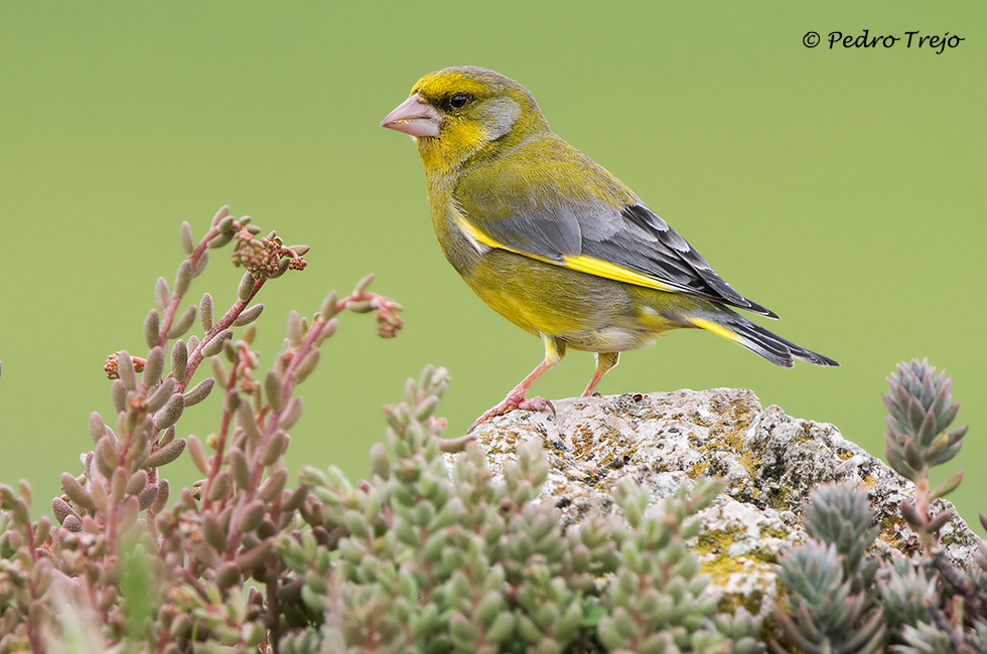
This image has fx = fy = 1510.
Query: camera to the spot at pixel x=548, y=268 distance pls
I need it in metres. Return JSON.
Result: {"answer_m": 0.444}
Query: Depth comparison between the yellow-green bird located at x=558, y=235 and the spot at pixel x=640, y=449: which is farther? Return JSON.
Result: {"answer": "yellow-green bird located at x=558, y=235"}
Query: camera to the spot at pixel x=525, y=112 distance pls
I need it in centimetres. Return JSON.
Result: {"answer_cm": 49.4}
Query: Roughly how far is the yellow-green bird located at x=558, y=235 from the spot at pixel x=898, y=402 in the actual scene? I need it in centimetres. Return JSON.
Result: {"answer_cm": 18.9}
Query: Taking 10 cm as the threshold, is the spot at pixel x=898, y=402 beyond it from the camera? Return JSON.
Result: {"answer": true}
